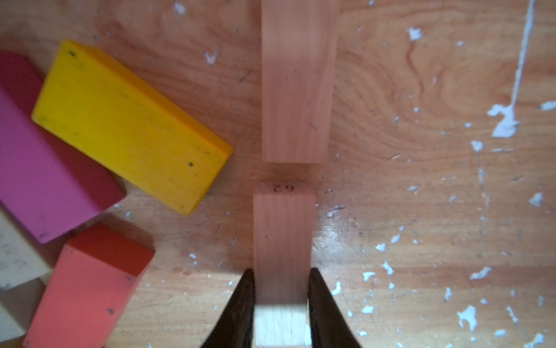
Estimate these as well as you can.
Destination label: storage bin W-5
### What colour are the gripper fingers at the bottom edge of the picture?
Black

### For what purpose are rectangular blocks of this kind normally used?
Stacking and building

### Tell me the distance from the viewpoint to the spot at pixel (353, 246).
99 mm

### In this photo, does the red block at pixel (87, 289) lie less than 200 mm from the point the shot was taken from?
Yes

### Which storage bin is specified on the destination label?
The label specifies storage bin W-5.

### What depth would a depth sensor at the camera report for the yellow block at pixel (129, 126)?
67 mm

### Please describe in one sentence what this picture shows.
The picture shows several rectangular blocks, some painted and some of bare wood, on a worn wooden surface, with dark gripper fingers at the bottom edge.

